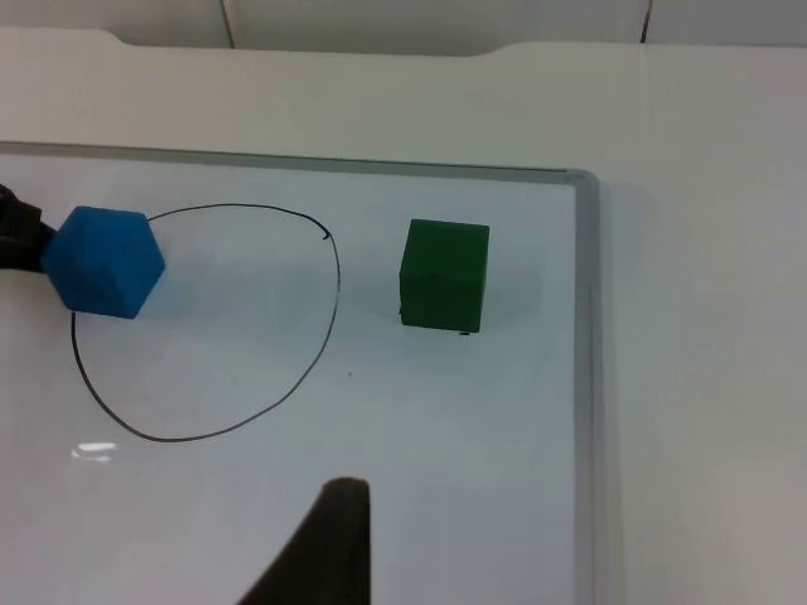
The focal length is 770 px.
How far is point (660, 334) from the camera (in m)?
0.475
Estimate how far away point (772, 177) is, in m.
0.567
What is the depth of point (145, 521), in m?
0.408
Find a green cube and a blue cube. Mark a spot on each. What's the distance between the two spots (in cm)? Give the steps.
Green cube: pixel (445, 274), depth ≈ 44.5 cm
Blue cube: pixel (104, 262), depth ≈ 46.2 cm
Difference in the image plane ≈ 20.3 cm
Depth difference = 46.2 − 44.5 = 1.7 cm
Distance = √(difference in the image plane² + depth difference²) = √(20.3² + 1.7²) = 20.4 cm
